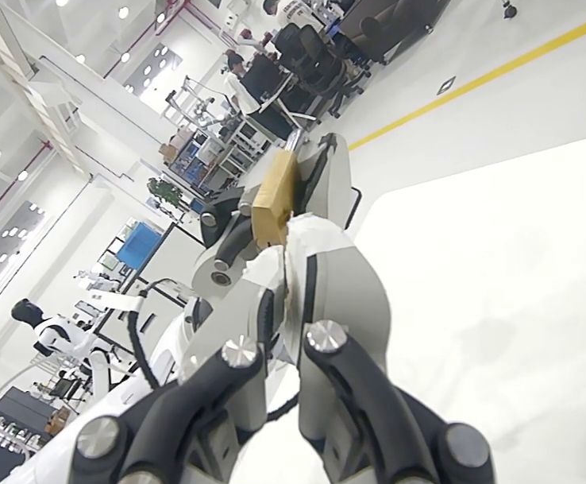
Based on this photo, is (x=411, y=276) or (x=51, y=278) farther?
(x=51, y=278)

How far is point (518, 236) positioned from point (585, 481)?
0.751ft

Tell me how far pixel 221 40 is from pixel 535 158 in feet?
21.267

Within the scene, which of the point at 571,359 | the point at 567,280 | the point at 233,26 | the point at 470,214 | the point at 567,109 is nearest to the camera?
the point at 571,359

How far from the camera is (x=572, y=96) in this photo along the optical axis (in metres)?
1.497

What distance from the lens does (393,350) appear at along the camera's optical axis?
1.460ft

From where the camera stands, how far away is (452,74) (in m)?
2.554

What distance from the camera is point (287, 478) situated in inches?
17.98

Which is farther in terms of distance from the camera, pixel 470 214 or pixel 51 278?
pixel 51 278

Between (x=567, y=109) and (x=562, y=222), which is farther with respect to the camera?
(x=567, y=109)

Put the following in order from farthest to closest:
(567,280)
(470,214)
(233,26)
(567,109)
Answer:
1. (233,26)
2. (567,109)
3. (470,214)
4. (567,280)

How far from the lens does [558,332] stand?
31.1 centimetres

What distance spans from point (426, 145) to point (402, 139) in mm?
347

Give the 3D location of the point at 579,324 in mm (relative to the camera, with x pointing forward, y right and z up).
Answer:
(302, 221, -63)

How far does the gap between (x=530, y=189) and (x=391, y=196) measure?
25.1 centimetres

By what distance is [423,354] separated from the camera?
40.6 cm

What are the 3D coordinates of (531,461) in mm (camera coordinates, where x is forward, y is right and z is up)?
(270, 168, -153)

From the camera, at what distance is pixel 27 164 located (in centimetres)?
548.5

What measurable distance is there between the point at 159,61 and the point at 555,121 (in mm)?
5734

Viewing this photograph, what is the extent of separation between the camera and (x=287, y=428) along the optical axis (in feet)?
1.697

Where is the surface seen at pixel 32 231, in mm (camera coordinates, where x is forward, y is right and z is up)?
(5516, -4000, 182)

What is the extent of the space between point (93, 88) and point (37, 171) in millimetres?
1970

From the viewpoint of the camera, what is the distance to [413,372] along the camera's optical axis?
0.404 m
